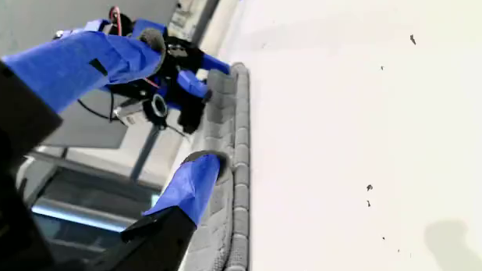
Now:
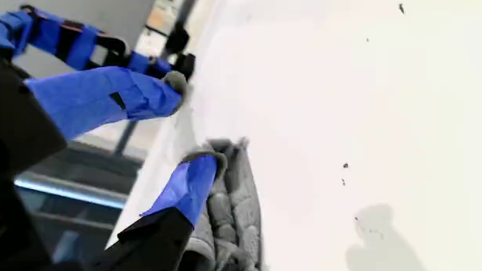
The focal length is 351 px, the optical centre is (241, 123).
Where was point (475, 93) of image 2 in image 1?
out of view
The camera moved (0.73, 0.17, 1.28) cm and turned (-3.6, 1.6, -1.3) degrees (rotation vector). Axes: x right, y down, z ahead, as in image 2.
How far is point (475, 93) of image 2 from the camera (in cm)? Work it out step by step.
In image 1: out of view, so can't triangulate
Depth ~ 11.3 cm
